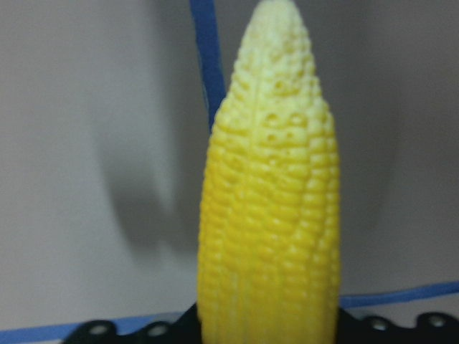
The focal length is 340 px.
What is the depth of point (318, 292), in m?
0.100
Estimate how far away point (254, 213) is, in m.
0.098
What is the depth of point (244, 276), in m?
0.100
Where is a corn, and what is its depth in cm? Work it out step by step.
Position in the image: (268, 257)
Edges: (205, 172), (338, 172)
Size in pixels = 338 - 205 = 133 px
Actual size: about 4.1 cm
Depth = focal length * actual size / size in pixels = 340 * 4.1 / 133 = 10.5 cm
